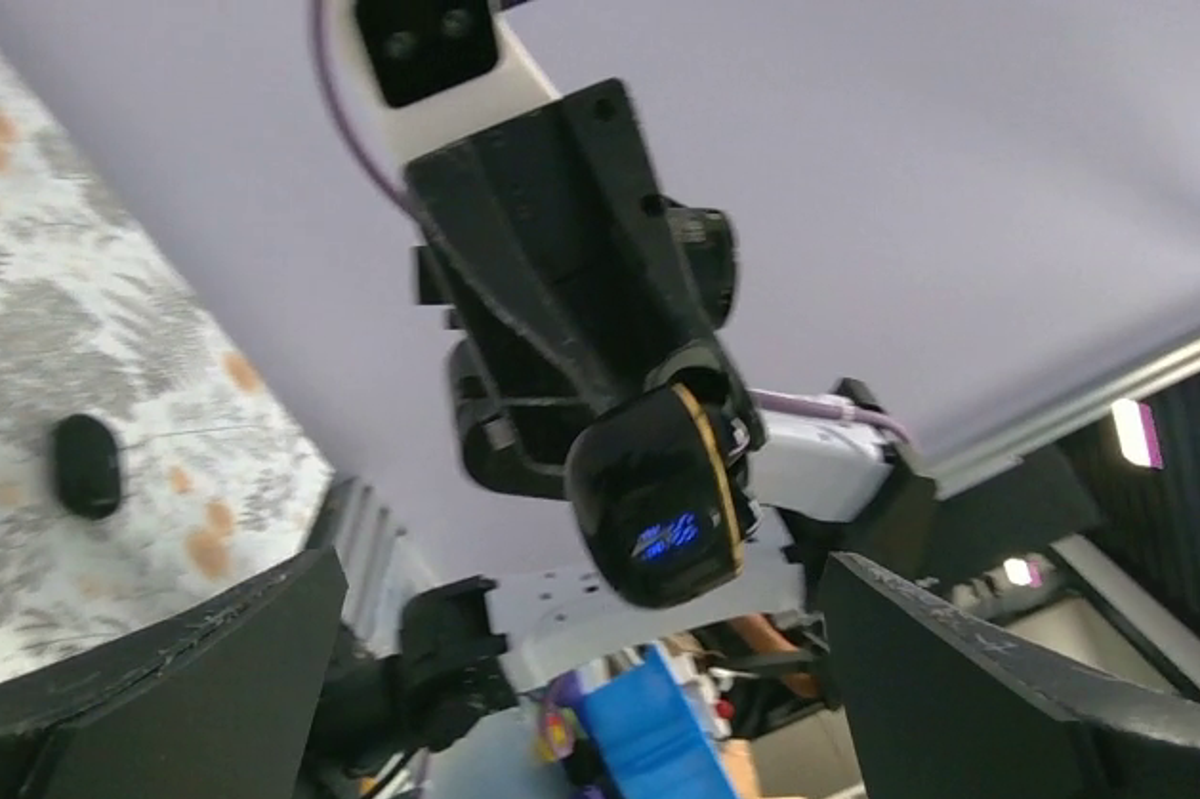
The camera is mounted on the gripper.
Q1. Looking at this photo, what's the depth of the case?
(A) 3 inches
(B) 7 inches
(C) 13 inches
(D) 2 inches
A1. B

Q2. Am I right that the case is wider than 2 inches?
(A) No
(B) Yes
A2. A

